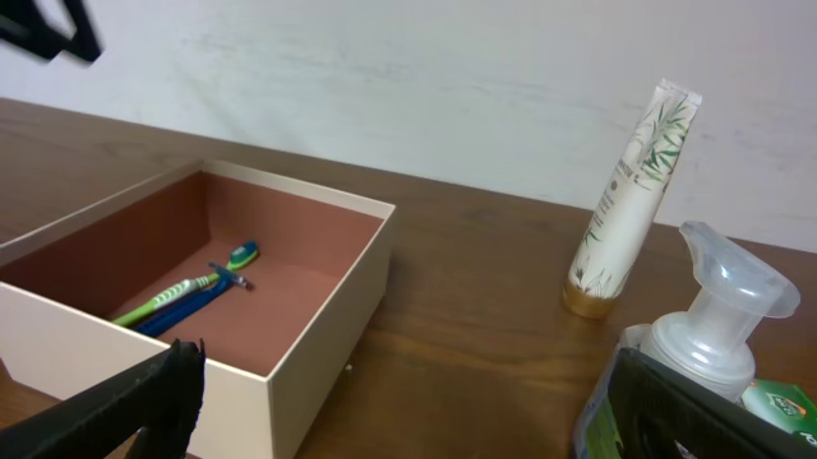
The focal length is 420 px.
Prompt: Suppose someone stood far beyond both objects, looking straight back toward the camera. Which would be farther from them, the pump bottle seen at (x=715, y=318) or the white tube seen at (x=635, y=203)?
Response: the pump bottle

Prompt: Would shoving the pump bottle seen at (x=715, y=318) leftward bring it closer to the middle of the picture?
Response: yes

